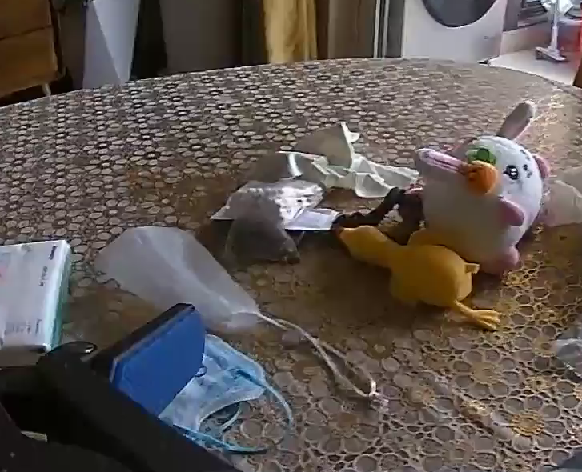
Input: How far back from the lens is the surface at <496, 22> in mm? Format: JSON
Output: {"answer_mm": 2144}
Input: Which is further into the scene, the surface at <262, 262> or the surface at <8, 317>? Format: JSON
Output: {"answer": "surface at <262, 262>"}
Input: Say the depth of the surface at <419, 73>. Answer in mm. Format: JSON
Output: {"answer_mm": 763}
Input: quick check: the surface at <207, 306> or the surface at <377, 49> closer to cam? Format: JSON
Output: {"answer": "surface at <207, 306>"}
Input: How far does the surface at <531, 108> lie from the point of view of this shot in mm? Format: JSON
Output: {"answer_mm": 417}
